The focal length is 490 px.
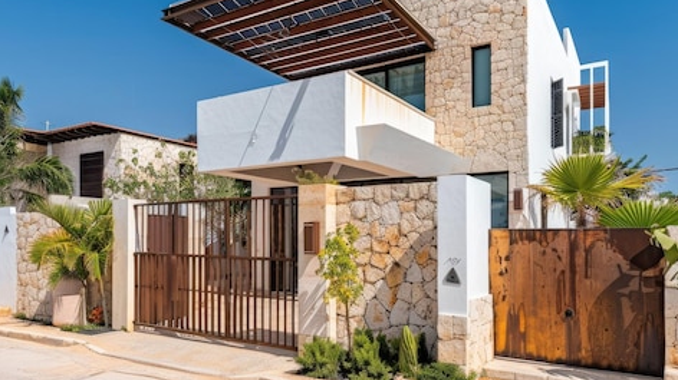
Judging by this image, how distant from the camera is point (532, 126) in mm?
12369

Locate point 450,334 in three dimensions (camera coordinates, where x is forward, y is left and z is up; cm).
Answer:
(695, -158, -206)

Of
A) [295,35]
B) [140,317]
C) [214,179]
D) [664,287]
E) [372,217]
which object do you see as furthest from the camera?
[214,179]

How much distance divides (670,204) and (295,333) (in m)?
6.80

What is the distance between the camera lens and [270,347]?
9.05m

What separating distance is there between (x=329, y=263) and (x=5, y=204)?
16537 millimetres

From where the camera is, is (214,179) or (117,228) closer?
(117,228)

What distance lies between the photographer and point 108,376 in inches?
308

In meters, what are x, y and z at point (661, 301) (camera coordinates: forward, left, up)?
(6.86, -4.48, -1.55)

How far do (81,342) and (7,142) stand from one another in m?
14.5

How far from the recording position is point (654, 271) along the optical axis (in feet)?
22.7

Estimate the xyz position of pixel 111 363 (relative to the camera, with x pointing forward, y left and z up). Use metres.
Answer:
(8.59, 4.06, -3.09)

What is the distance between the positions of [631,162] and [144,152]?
79.9 feet

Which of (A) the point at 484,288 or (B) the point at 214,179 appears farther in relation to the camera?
(B) the point at 214,179

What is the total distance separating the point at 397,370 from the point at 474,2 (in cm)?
996

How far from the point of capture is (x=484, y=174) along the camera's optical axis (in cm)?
1259

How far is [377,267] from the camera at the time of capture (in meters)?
7.94

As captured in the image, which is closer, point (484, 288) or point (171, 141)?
point (484, 288)

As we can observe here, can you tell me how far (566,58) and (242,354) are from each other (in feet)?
51.1

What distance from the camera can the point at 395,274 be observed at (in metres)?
7.77

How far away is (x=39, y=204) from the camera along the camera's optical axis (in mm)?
11510

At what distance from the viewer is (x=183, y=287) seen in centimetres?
1023

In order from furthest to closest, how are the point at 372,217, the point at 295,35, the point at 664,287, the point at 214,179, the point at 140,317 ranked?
the point at 214,179 → the point at 295,35 → the point at 140,317 → the point at 372,217 → the point at 664,287
